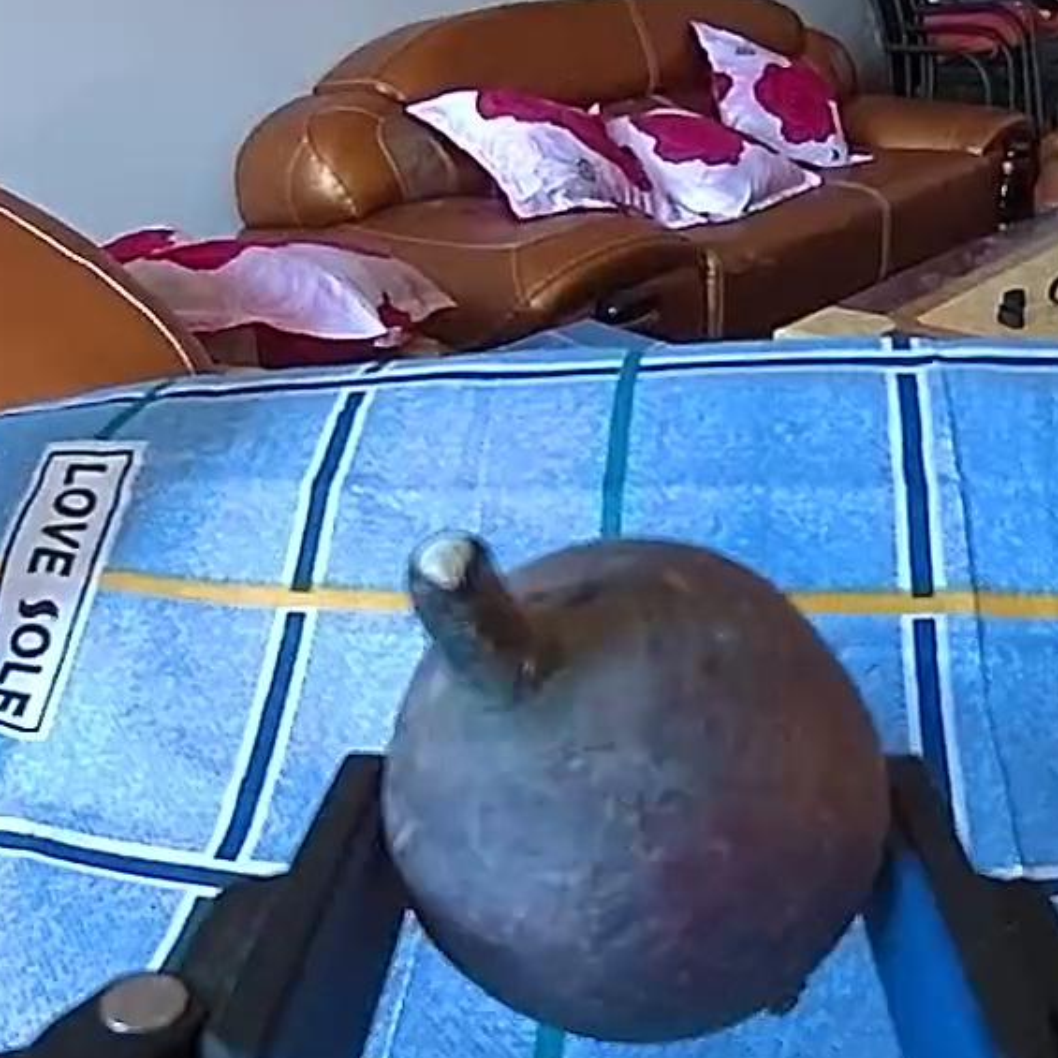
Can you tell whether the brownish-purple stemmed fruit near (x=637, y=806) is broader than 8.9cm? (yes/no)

no

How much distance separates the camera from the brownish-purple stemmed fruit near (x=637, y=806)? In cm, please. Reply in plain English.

From where the picture was taken, the brownish-purple stemmed fruit near (x=637, y=806) is about 8.8cm away.

